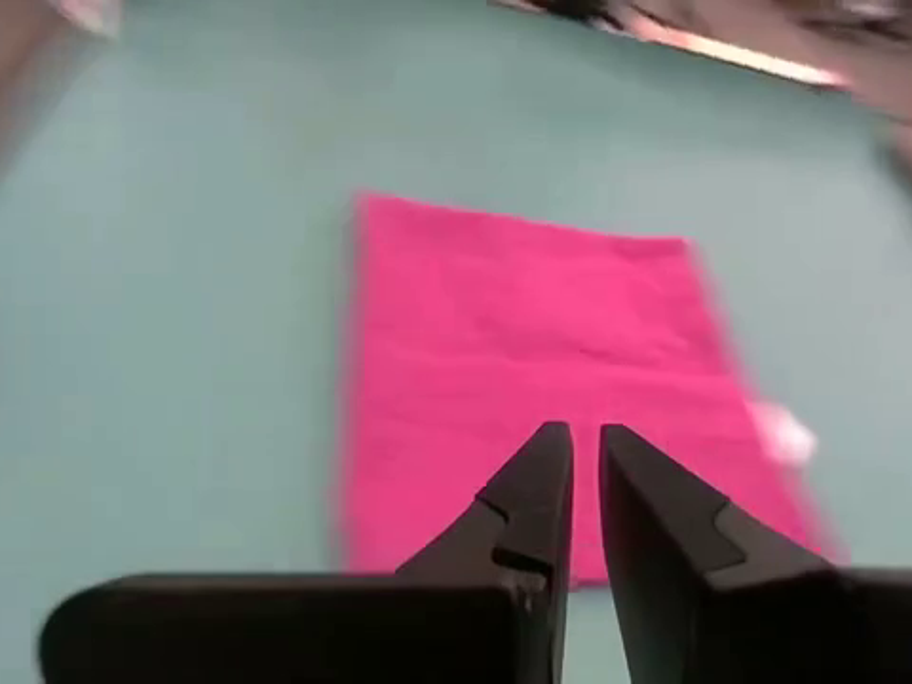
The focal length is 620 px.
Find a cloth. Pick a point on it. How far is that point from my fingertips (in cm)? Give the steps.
Where the fingertips would meet: pixel (583, 449), depth: about 10.9 cm
Cloth: pixel (531, 323), depth: about 34.9 cm
Forward = object depth - fingertip depth = 34.9 - 10.9 = 24.0 cm
Right of the fingertips: about -0.6 cm
Down from the fingertips: about -3.0 cm
Straight-line distance = sqrt(forward^2 + right^2 + down^2) = sqrt(24.0^2 + (-0.6)^2 + (-3.0)^2) = 24.2 cm
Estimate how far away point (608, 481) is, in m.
0.092
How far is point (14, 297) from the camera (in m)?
0.266
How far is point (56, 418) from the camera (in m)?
0.242
